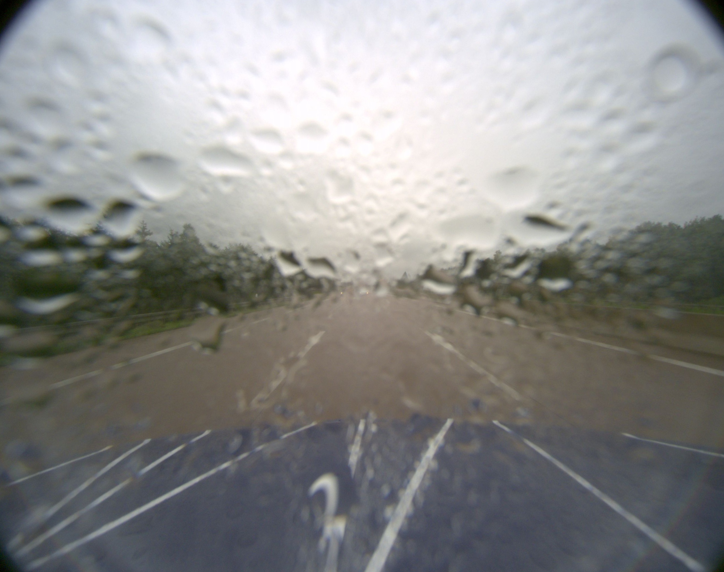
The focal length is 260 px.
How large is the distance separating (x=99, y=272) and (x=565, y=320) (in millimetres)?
35816

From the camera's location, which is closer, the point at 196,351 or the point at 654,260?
the point at 196,351

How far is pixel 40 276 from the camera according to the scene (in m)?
20.0

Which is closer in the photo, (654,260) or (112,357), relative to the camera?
(112,357)

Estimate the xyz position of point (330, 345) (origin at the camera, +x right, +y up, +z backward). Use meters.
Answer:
(-0.93, -1.76, -7.58)

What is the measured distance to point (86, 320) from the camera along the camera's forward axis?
2227cm

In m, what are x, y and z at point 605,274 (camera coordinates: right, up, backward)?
(55.38, 2.47, -58.49)

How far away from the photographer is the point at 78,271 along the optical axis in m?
22.0

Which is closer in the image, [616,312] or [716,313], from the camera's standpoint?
[716,313]

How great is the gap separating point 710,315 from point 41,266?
125ft

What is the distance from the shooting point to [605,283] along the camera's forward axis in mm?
56825

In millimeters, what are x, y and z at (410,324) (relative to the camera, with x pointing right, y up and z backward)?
(2086, -1686, -11133)

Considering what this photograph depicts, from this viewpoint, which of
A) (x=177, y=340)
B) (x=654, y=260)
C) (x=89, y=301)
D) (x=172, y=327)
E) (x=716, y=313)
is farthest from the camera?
(x=654, y=260)

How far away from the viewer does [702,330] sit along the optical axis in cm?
518

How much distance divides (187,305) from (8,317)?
14.8m

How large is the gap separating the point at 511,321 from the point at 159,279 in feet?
118

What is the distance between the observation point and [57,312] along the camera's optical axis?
68.6 ft

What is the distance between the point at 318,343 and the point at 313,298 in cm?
3511

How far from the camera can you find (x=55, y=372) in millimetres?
5783

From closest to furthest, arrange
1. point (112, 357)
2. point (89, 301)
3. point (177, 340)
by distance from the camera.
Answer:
point (112, 357)
point (177, 340)
point (89, 301)

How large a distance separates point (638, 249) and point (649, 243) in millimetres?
2010

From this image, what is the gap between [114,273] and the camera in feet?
88.2

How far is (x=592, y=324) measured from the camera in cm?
762
